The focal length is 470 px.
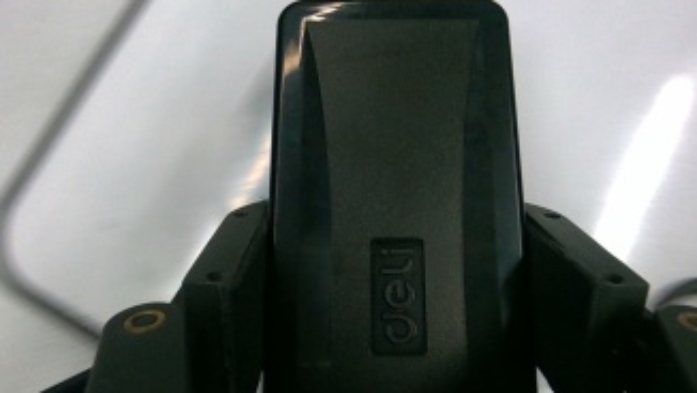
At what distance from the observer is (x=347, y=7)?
9.0cm

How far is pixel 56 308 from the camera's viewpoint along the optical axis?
120mm

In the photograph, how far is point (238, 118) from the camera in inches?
5.04

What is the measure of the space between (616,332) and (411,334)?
2.9cm

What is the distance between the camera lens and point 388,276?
76 millimetres

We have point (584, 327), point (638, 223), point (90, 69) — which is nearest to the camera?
point (584, 327)

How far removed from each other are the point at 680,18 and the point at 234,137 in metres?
0.13

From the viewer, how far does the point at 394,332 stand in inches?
2.90

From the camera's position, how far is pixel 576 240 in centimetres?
7.5

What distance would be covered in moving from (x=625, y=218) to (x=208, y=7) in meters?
0.13

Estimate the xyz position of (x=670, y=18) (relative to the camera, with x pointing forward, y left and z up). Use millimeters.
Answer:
(126, -88, 49)

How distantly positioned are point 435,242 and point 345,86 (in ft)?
0.11

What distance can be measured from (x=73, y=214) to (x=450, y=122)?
4.06 inches

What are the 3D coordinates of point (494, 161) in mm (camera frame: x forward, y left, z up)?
(82, -26, 6)

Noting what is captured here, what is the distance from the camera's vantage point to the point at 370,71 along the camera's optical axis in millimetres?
86

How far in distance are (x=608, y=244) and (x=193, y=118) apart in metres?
0.11

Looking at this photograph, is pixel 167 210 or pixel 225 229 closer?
pixel 225 229

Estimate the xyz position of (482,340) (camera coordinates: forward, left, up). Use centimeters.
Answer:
(7.4, -2.1, -2.3)

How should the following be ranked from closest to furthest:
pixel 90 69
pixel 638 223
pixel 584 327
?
pixel 584 327, pixel 638 223, pixel 90 69

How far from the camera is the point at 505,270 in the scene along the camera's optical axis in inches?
3.02

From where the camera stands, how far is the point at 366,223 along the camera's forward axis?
0.259 ft

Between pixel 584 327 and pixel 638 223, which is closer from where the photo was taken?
pixel 584 327

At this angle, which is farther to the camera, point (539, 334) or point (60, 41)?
point (60, 41)
